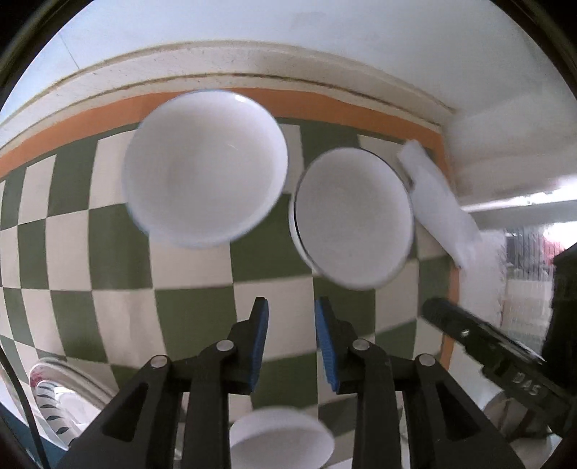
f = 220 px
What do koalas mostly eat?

Koalas mostly eat eucalyptus leaves.

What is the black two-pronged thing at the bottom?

A robot gripper

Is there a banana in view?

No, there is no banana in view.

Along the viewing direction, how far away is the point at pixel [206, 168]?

147 millimeters

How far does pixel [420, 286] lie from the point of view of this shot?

248 millimeters

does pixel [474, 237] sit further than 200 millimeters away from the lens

yes

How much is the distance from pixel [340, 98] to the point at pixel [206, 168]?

190 millimeters

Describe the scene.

A black two-fingered gripper hangs over a green and cream checked surface with an orange border. Several round white objects sit on it, and a dish with a dark pattern is partly visible at the lower left. Some black equipment is at the right edge.

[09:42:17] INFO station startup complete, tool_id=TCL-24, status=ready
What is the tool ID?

TCL-24

